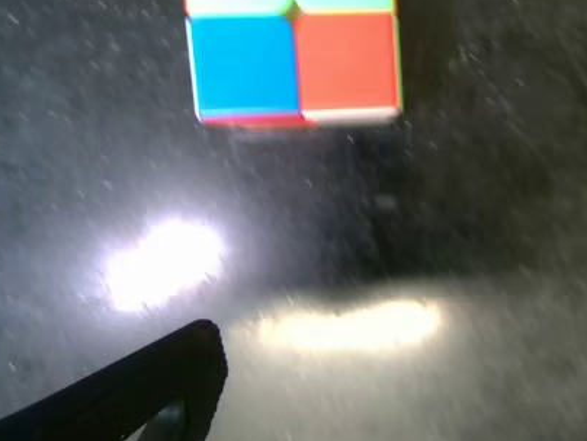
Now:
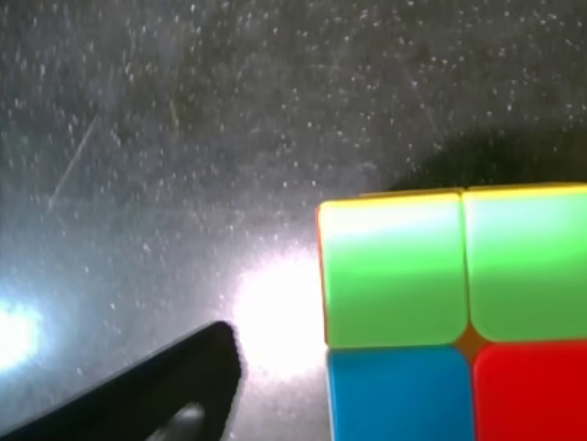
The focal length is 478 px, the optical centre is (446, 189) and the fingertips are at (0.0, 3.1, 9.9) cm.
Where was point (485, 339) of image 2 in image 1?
[303, 11]
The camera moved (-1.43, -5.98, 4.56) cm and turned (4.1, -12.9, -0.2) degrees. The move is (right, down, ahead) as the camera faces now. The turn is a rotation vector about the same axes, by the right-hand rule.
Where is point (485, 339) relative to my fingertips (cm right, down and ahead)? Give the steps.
Match in image 1: (303, 11)
Lens distortion: small
Without the rotation = (303, 11) rotated by (-4.1, 12.9, 0.2) degrees = (417, 55)
Parallax in y = 55 - 339 = -284 px
Pixels from centre = 55 - 189 = -134 px
Depth = (focal length * move down - pixels from centre * move ahead) / parallax = (478 * (-5.98) - (-134) * 4.56) / (-284) = (-2858.44 - (-611.04)) / (-284) = -2247.4 / (-284) = 7.9 cm
Right of the camera = (x - centre x) * depth / focal length = (485 - 446) * 7.9 / 478 = 0.6 cm
Down from the camera = (y - centre y) * depth / focal length = (339 - 189) * 7.9 / 478 = 2.5 cm
Offset = (right, down, depth) - fingertips = (0.6, 2.5, 7.9) - (0.0, 3.1, 9.9) = (0.6, -0.6, -2.0) cm
If I closed now, would that point be between the fingertips? maybe
